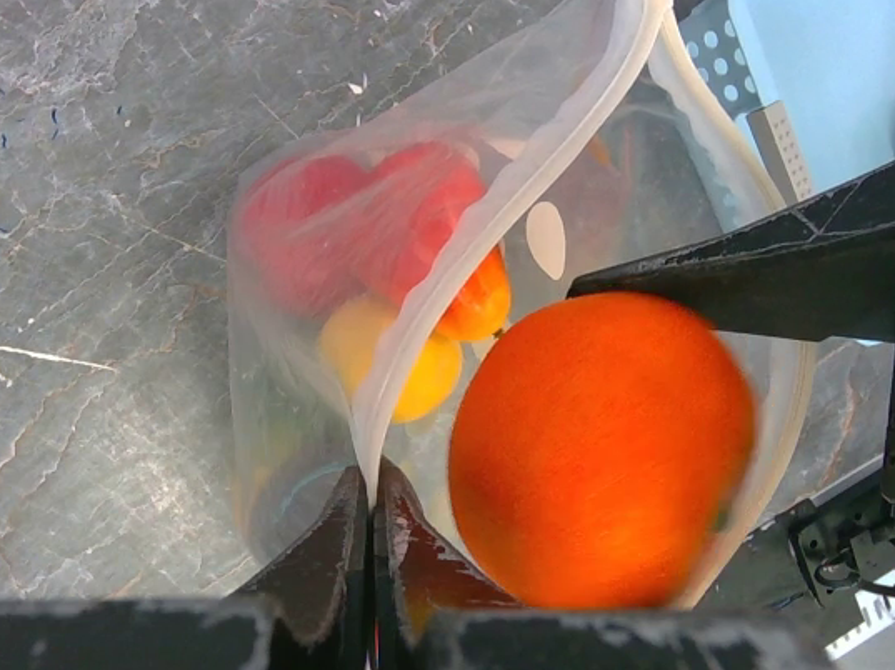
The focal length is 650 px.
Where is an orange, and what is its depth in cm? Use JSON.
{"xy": [607, 422], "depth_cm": 12.6}
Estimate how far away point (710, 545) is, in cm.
13.1
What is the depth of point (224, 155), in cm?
34.5
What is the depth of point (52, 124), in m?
0.326
